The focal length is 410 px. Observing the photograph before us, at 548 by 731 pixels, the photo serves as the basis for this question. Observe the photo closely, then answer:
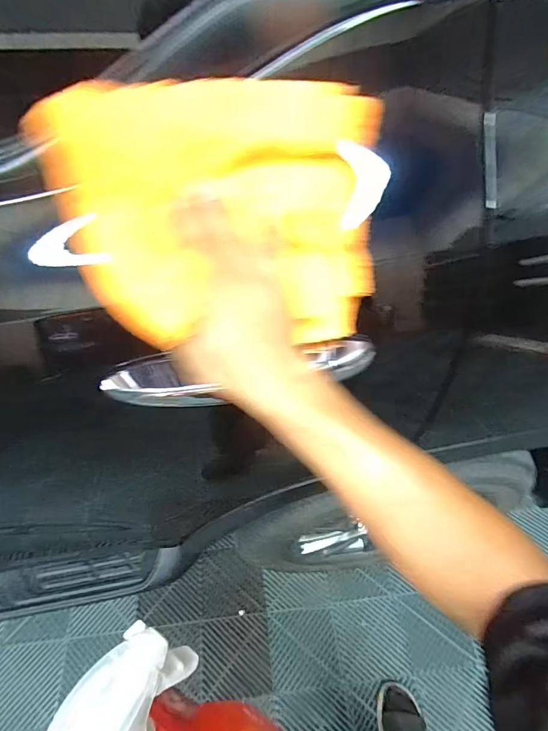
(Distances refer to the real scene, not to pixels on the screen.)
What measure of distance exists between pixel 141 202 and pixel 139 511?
1.43 metres

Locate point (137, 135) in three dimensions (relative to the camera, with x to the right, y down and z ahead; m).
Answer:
(-0.092, -0.155, 0.274)

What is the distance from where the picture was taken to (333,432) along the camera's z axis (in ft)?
1.02

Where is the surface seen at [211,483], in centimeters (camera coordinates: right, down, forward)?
(-23.0, 43.0, 148.8)

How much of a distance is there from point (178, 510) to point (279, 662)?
57.0cm

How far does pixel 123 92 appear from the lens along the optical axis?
26.4 cm

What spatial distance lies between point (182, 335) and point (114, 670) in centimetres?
19.7

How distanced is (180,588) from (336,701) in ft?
1.73

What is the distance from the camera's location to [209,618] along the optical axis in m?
1.22

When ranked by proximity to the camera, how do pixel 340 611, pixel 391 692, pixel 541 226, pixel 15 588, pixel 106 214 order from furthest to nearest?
1. pixel 541 226
2. pixel 340 611
3. pixel 391 692
4. pixel 15 588
5. pixel 106 214

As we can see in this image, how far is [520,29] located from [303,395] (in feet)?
5.39

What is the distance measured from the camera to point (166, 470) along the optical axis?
60.34 inches

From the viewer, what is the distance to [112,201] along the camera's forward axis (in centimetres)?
28.3

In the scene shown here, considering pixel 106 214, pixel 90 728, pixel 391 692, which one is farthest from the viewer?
pixel 391 692

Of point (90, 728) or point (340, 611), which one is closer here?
point (90, 728)

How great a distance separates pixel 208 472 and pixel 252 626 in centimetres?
51.0

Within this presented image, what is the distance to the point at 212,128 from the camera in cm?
28.3

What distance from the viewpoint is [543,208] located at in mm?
1401

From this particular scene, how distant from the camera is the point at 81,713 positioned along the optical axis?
21.5 cm

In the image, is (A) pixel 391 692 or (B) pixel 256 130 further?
(A) pixel 391 692

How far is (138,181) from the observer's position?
0.28 metres

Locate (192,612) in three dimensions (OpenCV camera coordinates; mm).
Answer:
(-246, 746, 1229)

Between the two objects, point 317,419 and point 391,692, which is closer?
point 317,419
